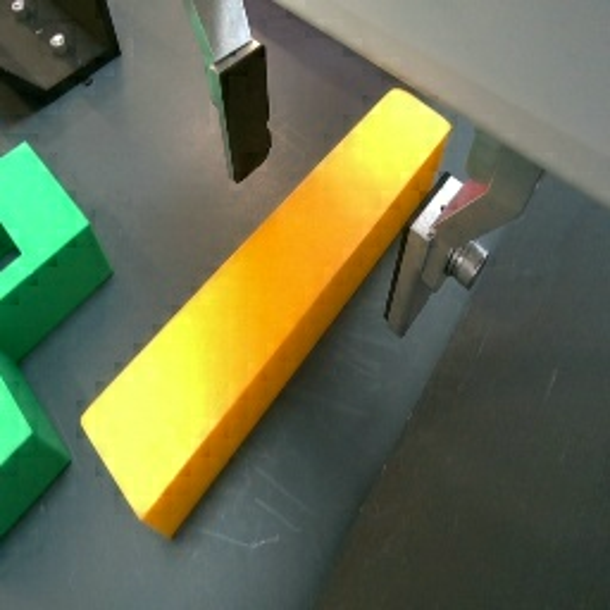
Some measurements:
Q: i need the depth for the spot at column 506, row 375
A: Its depth is about 14.3 centimetres.
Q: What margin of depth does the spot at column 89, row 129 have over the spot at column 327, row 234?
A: Around 7.5 centimetres, I think.
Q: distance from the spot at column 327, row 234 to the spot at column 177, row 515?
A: About 10.4 centimetres, straight-line.
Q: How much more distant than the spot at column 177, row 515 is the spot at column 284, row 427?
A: Around 2.9 centimetres, I think.
